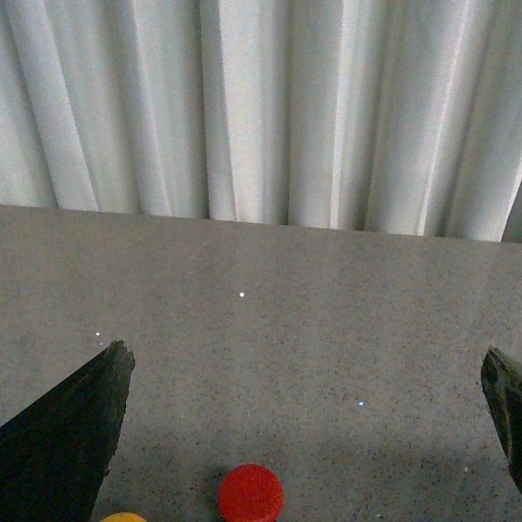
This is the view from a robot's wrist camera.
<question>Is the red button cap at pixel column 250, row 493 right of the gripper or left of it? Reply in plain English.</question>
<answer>In the photo, the red button cap at pixel column 250, row 493 is found to the left of the gripper.</answer>
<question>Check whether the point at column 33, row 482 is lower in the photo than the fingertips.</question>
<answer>Yes.</answer>
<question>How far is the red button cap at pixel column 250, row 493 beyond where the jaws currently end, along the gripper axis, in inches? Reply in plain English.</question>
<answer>Ignoring sideways offset, the red button cap at pixel column 250, row 493 is ahead of the fingertips along the gripper's axis by 2.9 in.</answer>
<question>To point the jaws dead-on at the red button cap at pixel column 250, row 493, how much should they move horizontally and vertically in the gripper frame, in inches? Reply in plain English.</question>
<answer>In the gripper frame, pointing the fingers straight at the red button cap at pixel column 250, row 493 calls for a shift of 0.6 in to the left and 6.6 in down.</answer>
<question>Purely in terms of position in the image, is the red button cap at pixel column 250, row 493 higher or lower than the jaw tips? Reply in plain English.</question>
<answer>In the image, the red button cap at pixel column 250, row 493 appears lower than the jaw tips.</answer>
